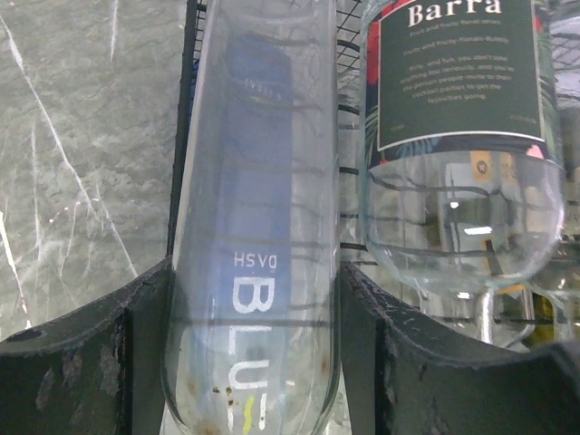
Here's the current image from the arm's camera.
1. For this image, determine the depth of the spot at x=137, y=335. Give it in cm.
That's 8.9 cm.
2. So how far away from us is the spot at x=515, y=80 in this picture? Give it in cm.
Estimated at 15.8 cm.
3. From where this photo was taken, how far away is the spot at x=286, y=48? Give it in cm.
Close to 17.2 cm.
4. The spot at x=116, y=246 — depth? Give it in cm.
Maybe 28.5 cm.
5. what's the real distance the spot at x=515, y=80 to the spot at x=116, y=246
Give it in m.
0.263 m or so.
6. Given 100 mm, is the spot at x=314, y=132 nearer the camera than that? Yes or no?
no
